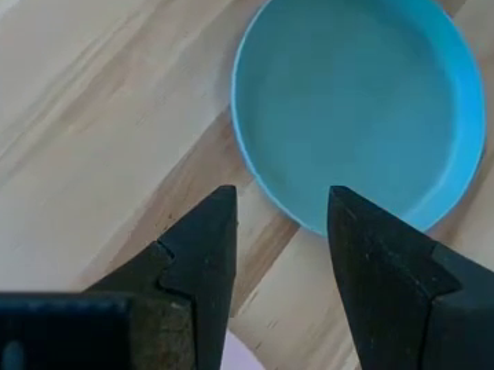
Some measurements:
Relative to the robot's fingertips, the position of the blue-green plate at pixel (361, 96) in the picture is higher.
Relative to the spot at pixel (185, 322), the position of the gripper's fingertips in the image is higher.
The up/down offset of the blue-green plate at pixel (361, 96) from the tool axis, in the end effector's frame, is 32 millimetres down.
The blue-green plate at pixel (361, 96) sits 223 millimetres from the gripper's fingertips.
